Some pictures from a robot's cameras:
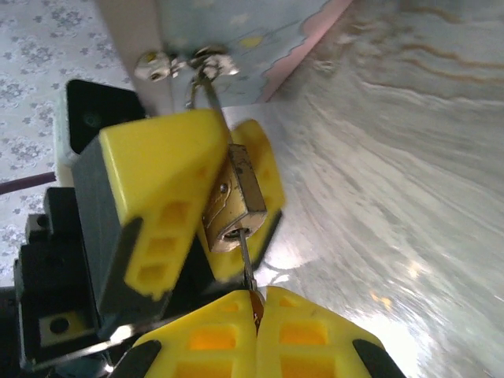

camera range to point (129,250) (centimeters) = 8.6
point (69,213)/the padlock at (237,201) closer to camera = padlock at (237,201)
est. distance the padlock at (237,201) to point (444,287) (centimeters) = 5.9
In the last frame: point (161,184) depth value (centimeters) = 8.2
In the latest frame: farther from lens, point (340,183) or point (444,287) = point (340,183)
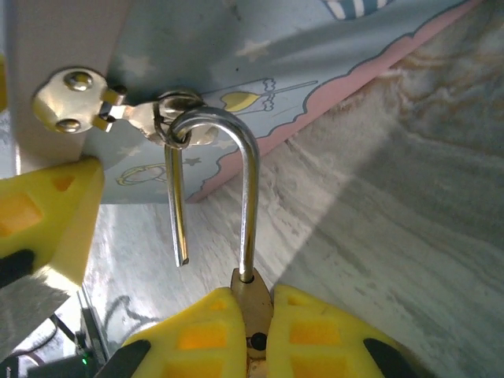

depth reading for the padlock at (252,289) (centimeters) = 9.0
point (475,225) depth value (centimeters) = 6.1
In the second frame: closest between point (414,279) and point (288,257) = point (414,279)
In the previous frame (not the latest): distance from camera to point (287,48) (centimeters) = 12.5
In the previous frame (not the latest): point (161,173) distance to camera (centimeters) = 8.3
